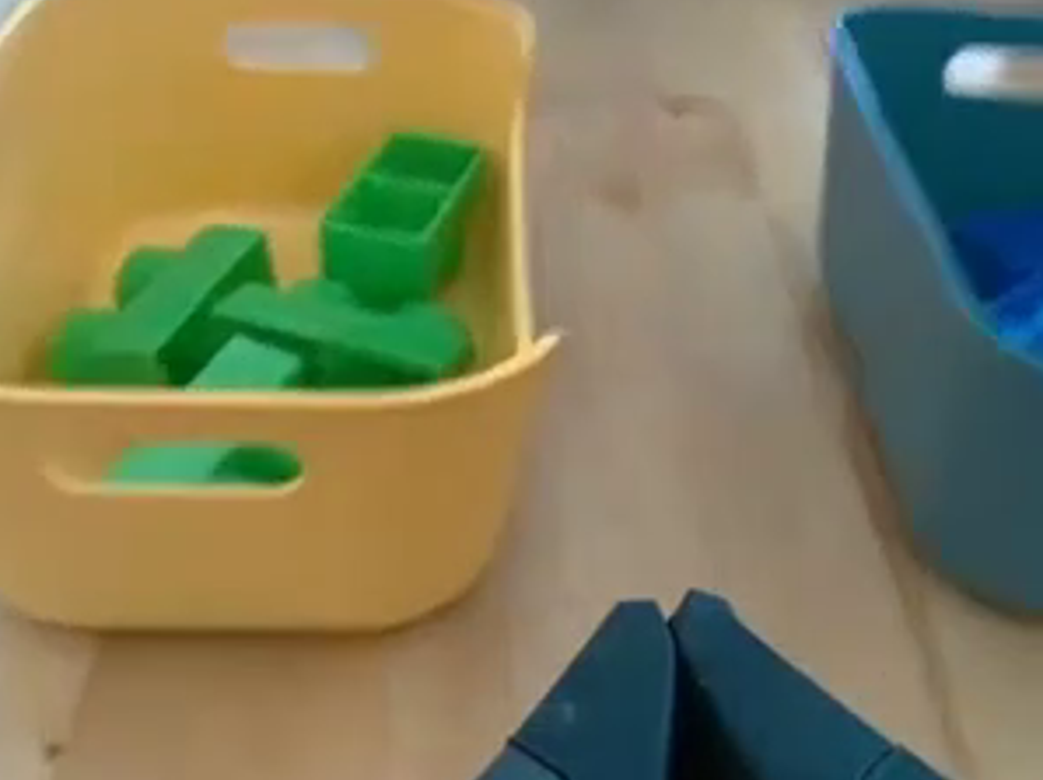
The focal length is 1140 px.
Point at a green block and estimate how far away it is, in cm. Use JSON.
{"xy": [397, 215], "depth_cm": 33.0}
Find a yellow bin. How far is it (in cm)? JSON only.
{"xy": [173, 106], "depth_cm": 35.2}
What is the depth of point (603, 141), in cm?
45.0
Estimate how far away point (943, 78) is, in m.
0.372
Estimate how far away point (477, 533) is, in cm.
24.1
